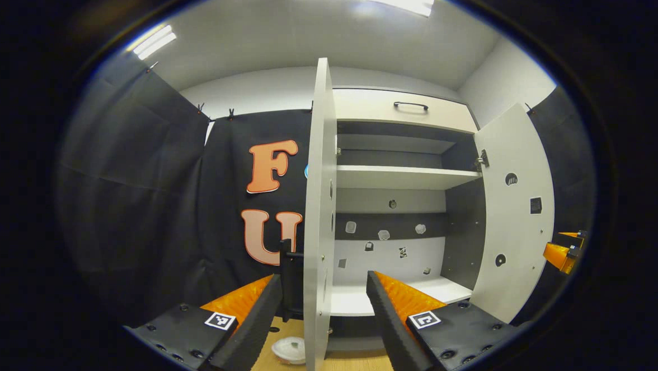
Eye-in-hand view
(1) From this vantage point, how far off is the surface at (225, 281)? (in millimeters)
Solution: Depth: 374 millimeters.
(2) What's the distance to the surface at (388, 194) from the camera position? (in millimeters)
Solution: Maybe 324 millimeters.
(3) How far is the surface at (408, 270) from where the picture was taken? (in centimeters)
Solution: Close to 28.9 centimeters.
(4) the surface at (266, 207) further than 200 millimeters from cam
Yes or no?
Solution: yes
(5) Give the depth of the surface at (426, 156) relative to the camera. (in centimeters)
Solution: The camera is 33.2 centimeters from the surface at (426, 156).
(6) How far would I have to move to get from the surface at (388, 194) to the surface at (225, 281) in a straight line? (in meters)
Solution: 0.499 meters
